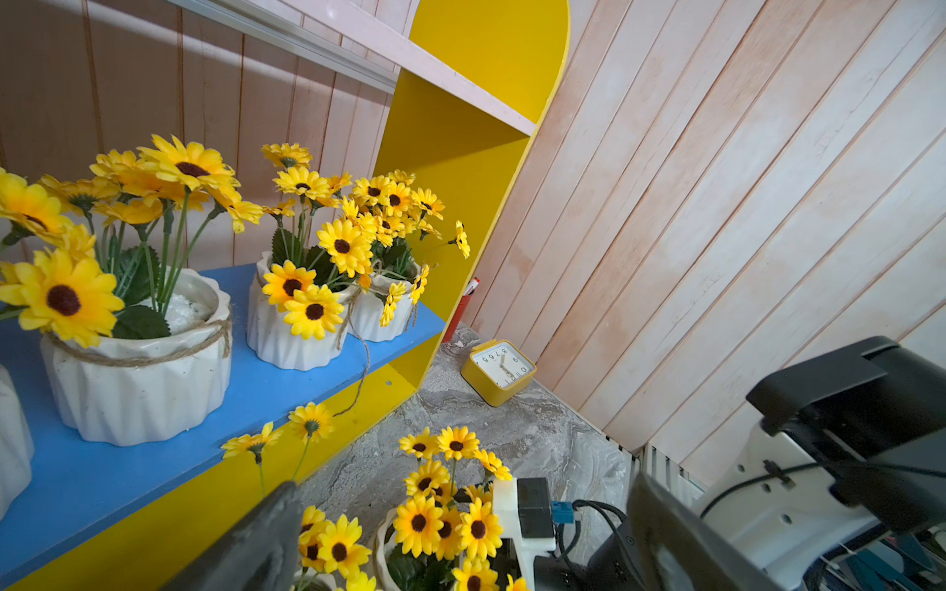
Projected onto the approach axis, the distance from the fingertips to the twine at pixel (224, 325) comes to 5 inches.
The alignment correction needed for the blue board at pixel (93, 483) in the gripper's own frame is 8 inches left and 3 inches down.
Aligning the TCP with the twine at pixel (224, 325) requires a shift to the left.
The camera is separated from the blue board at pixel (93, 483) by 8 inches.
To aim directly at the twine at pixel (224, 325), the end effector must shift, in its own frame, down.
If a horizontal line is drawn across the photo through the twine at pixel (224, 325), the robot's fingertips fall below it.
